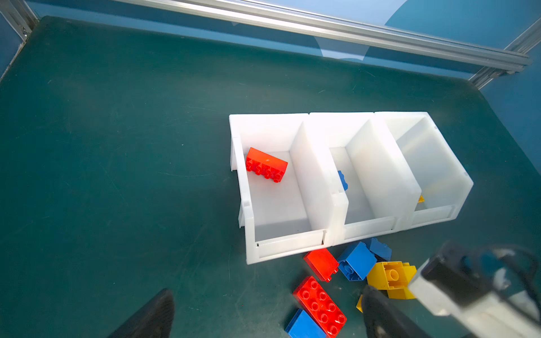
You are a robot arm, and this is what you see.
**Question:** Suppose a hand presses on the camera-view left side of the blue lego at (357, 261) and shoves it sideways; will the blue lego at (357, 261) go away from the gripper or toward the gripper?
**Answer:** away from the gripper

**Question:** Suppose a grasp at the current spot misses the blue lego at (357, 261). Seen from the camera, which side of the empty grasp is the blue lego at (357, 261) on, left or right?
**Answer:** right

